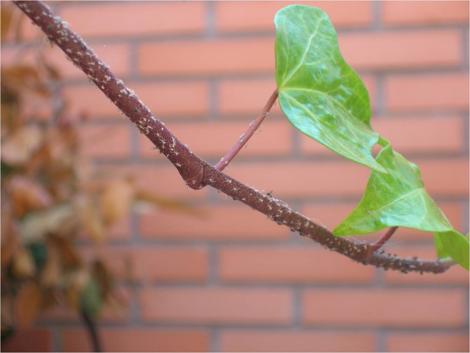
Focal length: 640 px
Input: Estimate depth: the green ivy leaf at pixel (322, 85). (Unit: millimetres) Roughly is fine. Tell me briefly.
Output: Close to 241mm.
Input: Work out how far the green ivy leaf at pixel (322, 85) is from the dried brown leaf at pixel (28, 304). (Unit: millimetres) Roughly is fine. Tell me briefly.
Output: ~277mm
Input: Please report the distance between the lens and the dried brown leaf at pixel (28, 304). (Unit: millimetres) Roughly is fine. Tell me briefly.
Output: Approximately 425mm.
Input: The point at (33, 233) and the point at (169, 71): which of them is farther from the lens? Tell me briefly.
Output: Looks like the point at (169, 71).
